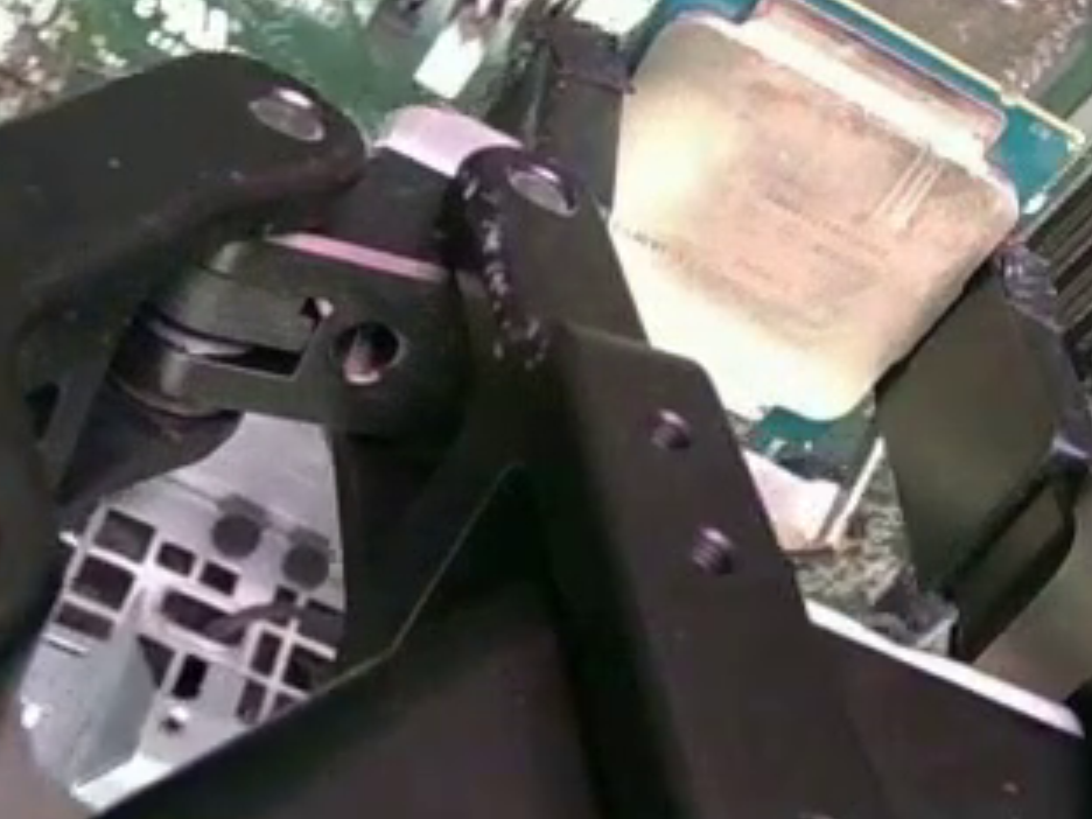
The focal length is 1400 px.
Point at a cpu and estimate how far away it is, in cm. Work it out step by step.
Pixel: (806, 201)
Edge pixels: (624, 107), (952, 295)
Apparent size = √((952 - 624)² + (295 - 107)²) = 378 px
True size ≈ 4.1 cm
Depth = focal length · true size / apparent size = 1400 · 4.1 / 378 = 15.2 cm
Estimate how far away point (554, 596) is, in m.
0.079
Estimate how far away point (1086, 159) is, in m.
0.234
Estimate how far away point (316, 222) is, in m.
0.106
